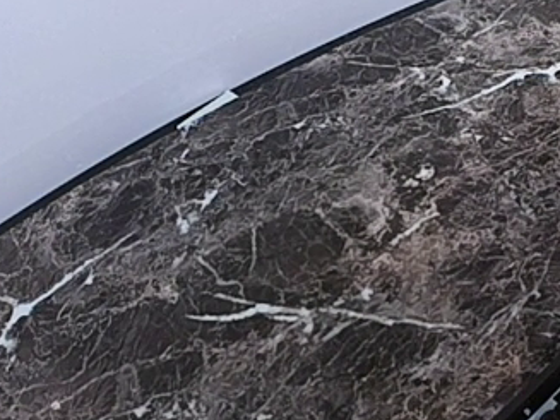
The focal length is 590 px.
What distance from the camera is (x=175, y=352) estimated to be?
0.355 metres

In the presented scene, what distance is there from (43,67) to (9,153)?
0.253 ft

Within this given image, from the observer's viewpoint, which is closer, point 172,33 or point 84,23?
point 84,23

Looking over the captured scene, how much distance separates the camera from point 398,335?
0.339 meters

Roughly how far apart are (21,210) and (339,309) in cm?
29.6

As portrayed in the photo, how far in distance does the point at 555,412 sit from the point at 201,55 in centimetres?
39.2

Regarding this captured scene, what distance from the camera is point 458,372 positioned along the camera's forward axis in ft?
1.038

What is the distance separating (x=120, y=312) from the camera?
380 millimetres

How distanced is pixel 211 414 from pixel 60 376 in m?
0.110

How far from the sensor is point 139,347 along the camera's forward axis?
0.361 m

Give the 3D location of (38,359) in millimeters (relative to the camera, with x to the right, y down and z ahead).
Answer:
(-165, 97, 368)

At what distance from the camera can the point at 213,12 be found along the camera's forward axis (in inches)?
18.85

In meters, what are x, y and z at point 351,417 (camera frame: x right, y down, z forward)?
(0.040, 0.115, 0.310)

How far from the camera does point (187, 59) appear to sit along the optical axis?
0.492 m

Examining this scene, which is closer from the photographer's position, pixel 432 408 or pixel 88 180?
pixel 432 408

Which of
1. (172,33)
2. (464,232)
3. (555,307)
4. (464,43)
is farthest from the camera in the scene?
(464,43)

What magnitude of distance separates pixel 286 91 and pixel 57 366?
0.945 ft

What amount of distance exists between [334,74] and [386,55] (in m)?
0.052

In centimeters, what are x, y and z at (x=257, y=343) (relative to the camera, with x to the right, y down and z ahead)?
(-1.4, 8.1, 35.0)

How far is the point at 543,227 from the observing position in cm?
37.0

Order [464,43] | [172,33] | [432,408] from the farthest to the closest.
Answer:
[464,43], [172,33], [432,408]

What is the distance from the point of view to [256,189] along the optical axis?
0.430 meters

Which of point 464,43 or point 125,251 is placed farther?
point 464,43
